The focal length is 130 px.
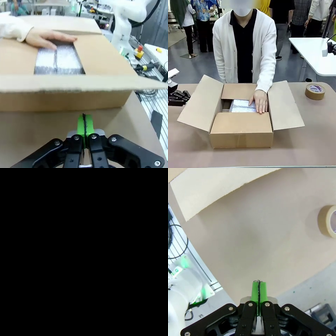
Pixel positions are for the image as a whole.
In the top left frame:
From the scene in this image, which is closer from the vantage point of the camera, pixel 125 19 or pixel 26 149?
pixel 26 149

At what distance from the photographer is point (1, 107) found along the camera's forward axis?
0.241m

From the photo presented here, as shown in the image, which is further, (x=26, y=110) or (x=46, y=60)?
(x=46, y=60)

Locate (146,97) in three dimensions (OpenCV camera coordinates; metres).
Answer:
(0.325, 0.070, 0.606)

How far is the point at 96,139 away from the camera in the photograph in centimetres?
9.9

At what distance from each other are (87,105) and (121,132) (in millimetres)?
105

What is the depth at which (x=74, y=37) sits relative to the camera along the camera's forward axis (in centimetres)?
36.9

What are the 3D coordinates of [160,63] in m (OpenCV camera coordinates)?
(0.623, -0.162, 0.892)

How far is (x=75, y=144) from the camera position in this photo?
0.094 meters

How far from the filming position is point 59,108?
0.285 metres

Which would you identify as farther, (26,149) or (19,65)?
(19,65)

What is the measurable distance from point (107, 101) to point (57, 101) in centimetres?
11.9

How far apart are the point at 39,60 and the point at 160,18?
3526mm

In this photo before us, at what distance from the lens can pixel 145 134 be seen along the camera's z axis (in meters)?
0.283

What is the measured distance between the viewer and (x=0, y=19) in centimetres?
30.2

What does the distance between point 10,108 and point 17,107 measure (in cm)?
2.0

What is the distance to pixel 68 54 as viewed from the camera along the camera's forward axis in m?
0.347
